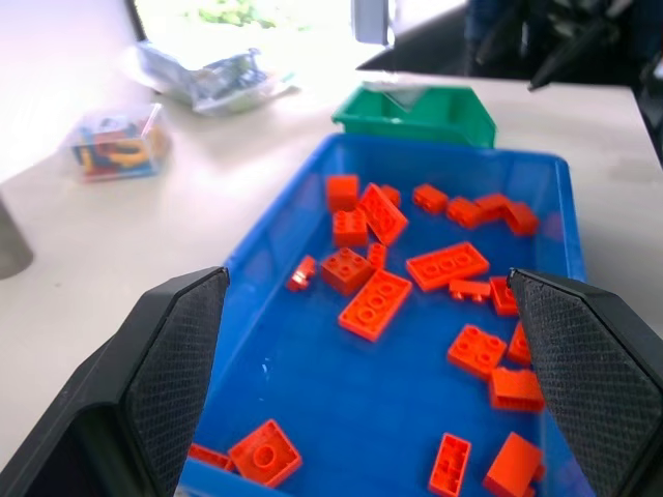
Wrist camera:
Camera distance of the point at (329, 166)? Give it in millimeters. Maybe 418 mm.
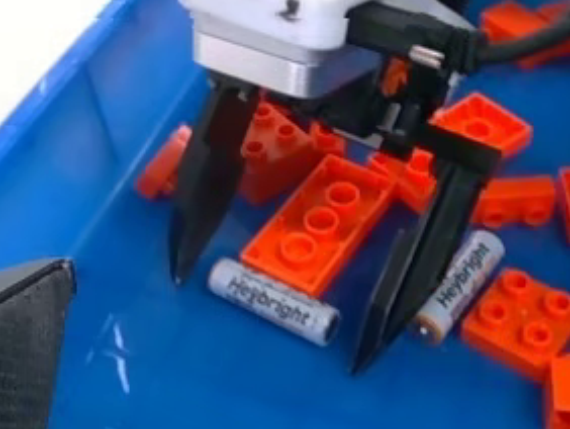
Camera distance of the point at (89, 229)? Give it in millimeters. Maybe 298 mm.
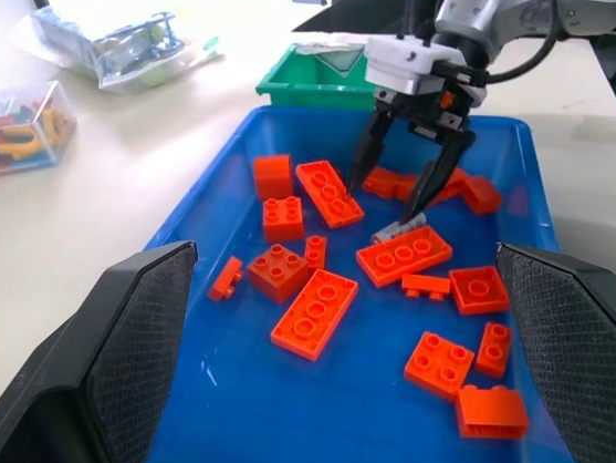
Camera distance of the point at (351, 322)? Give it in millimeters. Maybe 273 mm.
